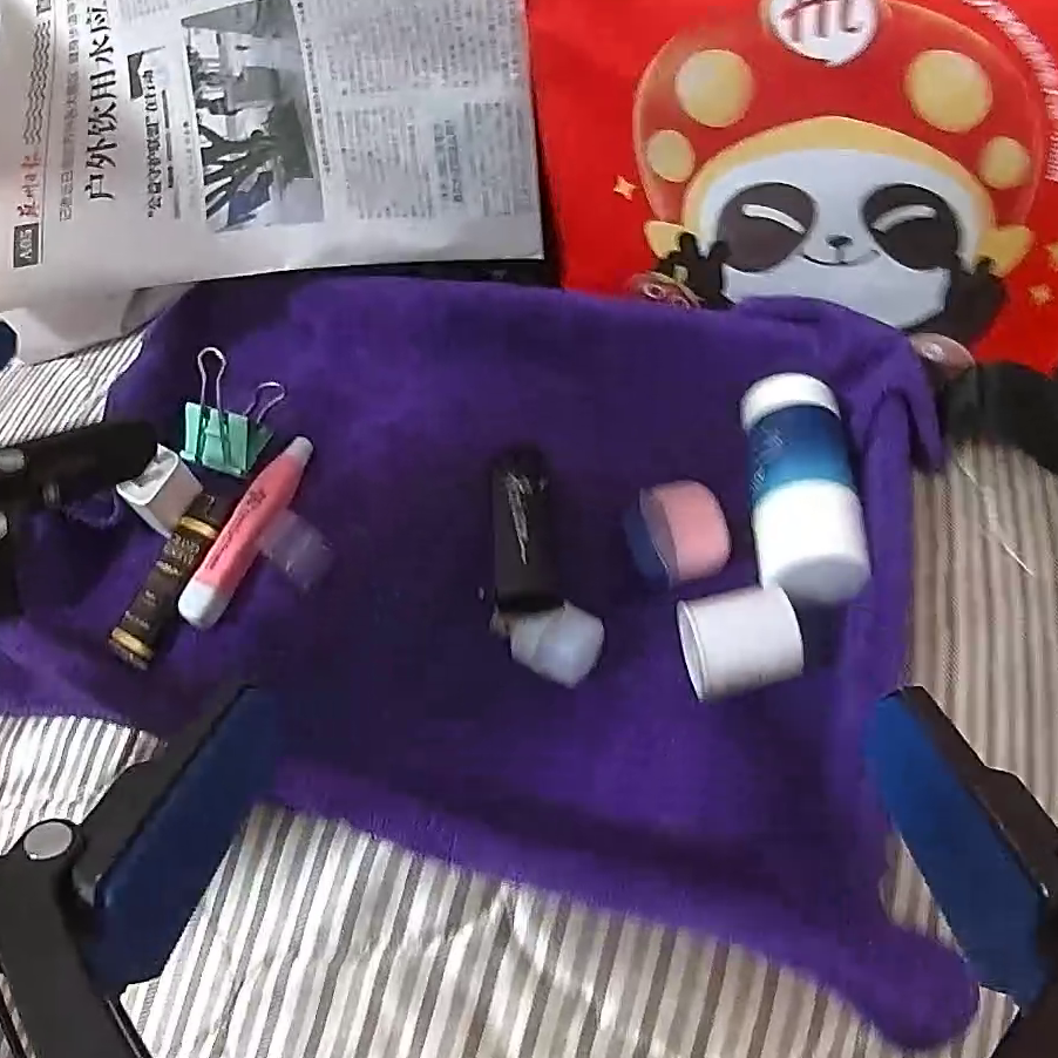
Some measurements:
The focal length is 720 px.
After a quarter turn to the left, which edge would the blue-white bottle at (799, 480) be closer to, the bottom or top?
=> top
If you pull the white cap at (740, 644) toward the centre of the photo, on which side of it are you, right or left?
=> left
